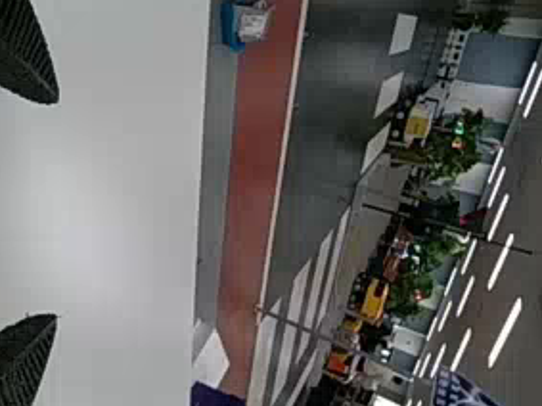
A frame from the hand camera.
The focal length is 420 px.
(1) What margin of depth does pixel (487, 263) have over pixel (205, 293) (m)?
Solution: 5.32
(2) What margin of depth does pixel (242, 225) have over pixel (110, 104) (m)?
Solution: 2.98
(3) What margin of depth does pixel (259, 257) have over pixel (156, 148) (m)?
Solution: 3.06
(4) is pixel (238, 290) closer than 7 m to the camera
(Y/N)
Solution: Y.
